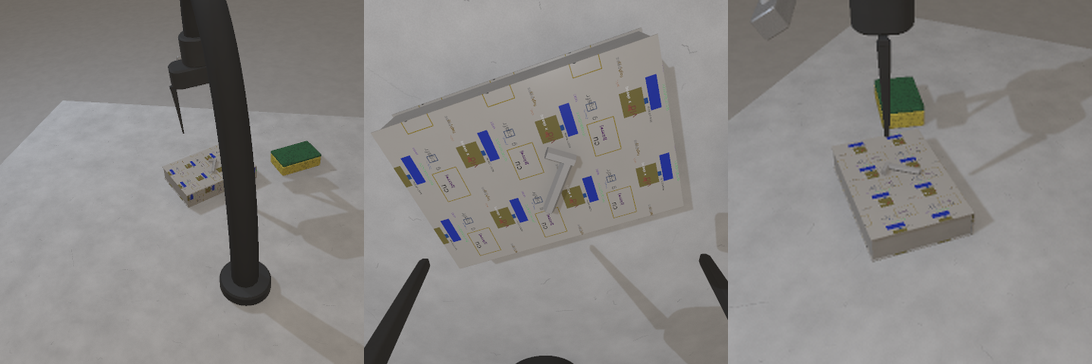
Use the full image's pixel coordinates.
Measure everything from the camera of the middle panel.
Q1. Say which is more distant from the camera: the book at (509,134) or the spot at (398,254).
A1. I think the spot at (398,254).

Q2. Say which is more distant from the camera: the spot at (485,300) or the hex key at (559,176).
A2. I think the spot at (485,300).

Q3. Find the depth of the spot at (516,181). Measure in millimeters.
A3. The camera is 226 millimeters from the spot at (516,181).

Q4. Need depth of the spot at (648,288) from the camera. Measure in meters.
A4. 0.333 meters, roughly.

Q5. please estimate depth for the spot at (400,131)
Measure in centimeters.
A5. The camera is 20.7 centimeters from the spot at (400,131).

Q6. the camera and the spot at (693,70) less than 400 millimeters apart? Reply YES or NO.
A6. YES

